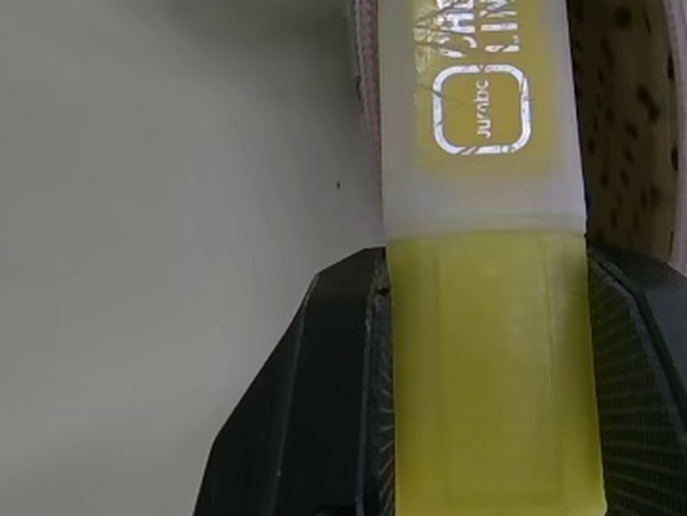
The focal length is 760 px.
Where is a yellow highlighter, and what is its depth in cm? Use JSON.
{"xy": [481, 163], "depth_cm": 9.2}
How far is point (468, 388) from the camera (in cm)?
8.8
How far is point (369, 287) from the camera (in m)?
0.084
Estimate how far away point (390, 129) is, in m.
0.095
